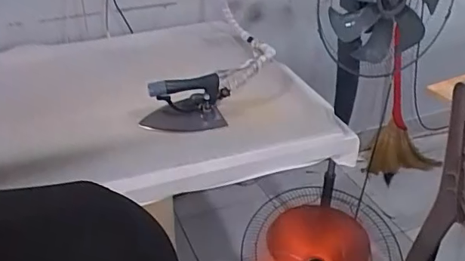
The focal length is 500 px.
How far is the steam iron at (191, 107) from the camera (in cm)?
117.3
